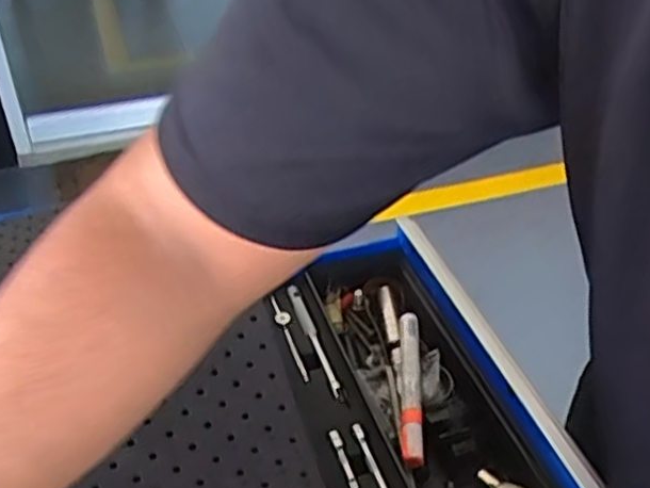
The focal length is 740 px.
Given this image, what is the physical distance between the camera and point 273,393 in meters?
0.446

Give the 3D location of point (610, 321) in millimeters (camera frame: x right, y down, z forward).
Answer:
(115, 31, 309)

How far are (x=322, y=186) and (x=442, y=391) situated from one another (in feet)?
1.106

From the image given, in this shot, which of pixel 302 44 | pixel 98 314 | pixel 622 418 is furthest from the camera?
pixel 622 418

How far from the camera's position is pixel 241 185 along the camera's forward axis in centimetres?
28.7

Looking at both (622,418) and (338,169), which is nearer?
(338,169)

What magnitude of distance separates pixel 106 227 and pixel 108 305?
0.033m

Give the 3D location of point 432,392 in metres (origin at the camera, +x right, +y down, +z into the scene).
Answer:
(0.081, 0.114, 0.575)

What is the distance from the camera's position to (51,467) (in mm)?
311

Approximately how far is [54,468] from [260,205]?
0.146m

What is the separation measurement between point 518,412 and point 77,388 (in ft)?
1.147

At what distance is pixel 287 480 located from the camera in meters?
0.407

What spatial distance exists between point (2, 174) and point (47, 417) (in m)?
2.307

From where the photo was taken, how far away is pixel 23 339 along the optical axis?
0.299 meters

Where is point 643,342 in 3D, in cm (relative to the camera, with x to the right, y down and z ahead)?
(12.5, 3.9, 30.2)

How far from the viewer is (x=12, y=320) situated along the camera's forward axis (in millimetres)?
303

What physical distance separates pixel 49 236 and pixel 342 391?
12.21 inches

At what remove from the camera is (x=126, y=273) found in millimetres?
306

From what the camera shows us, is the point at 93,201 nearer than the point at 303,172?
No

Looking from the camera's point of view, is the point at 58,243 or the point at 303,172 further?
the point at 58,243

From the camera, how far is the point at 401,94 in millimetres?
255

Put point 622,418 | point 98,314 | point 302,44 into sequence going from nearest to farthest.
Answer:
point 302,44 < point 98,314 < point 622,418

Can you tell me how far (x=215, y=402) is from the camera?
1.435ft
